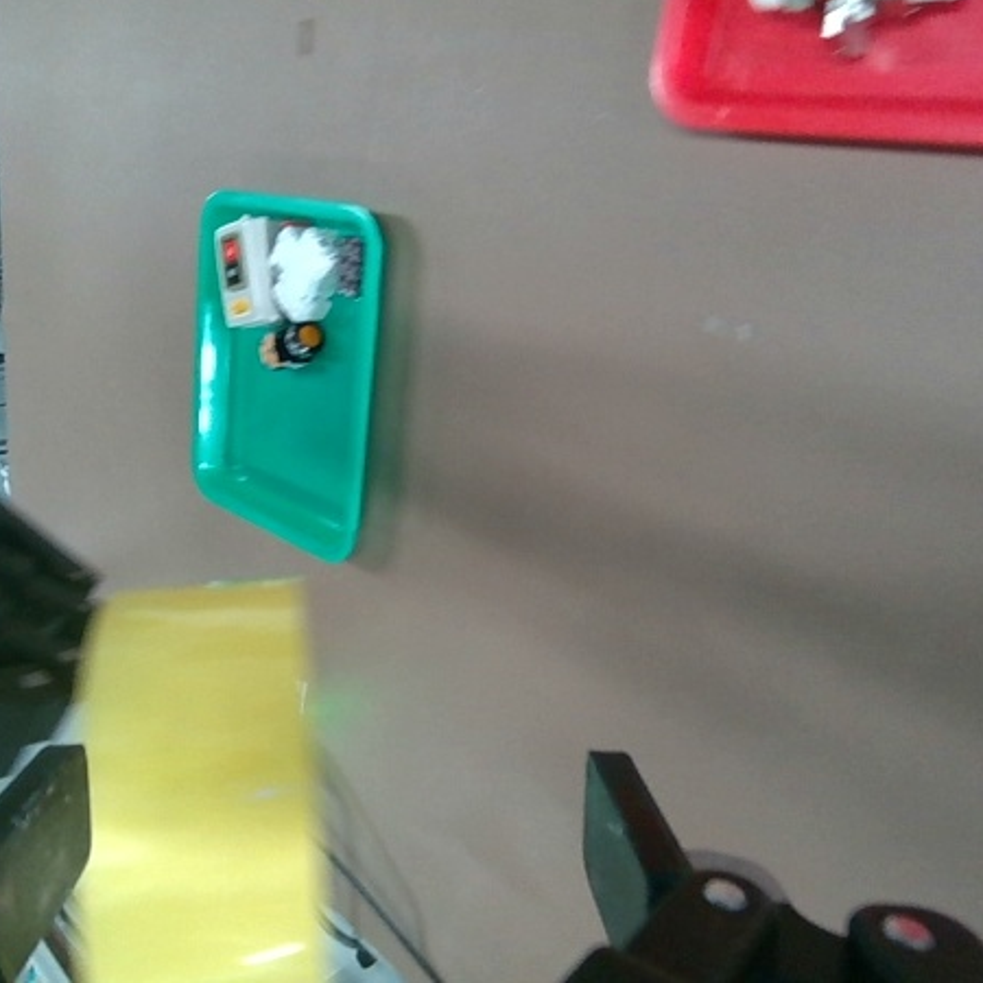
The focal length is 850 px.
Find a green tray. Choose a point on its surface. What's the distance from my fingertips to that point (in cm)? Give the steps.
Where the fingertips would meet: at (345, 769), depth ~ 16.4 cm
Green tray: at (276, 435), depth ~ 89.1 cm
Forward = object depth - fingertip depth = 89.1 - 16.4 = 72.7 cm
Right of the fingertips ~ -12.0 cm
Down from the fingertips ~ -8.7 cm
Total distance = sqrt(forward**2 + right**2 + down**2) = sqrt(72.7**2 + (-12.0)**2 + (-8.7)**2) = 74.2 cm
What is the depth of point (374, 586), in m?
0.828
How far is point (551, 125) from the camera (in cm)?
61.5
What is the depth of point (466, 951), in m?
0.822
